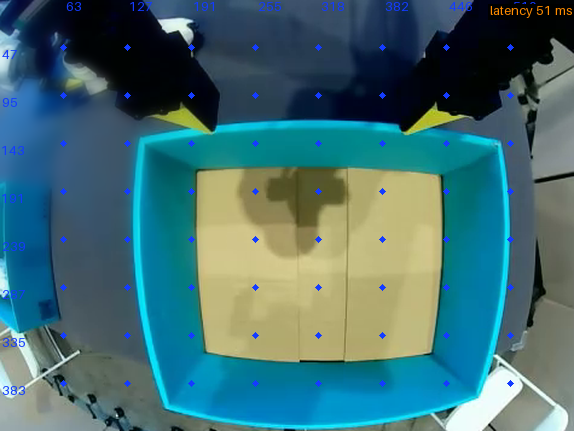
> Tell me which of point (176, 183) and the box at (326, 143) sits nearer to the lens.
box at (326, 143)
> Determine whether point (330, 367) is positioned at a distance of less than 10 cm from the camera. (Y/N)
N
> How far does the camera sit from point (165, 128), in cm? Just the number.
36.9
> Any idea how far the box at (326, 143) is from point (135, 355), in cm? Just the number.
47.7
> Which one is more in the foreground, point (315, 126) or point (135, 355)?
point (315, 126)
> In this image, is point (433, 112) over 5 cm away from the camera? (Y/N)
Y
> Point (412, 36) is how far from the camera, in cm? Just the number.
34.0
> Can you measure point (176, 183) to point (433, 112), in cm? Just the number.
29.2
